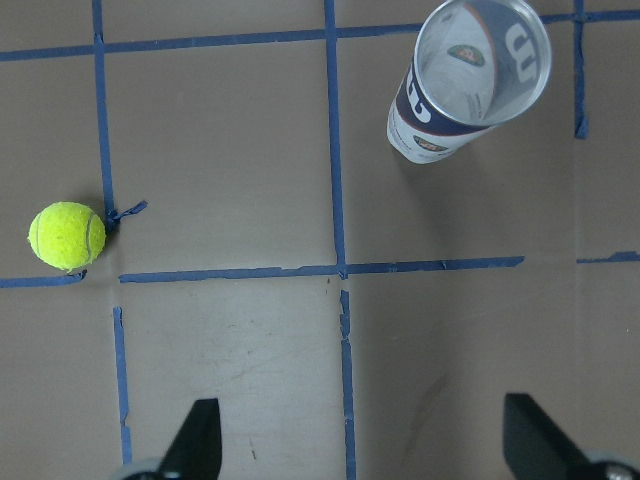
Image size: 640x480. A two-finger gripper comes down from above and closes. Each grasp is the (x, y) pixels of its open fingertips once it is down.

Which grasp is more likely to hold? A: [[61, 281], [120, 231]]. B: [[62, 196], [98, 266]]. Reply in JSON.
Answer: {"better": "B", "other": "slips"}

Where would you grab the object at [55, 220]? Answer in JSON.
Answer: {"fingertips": [[67, 192], [76, 277]]}

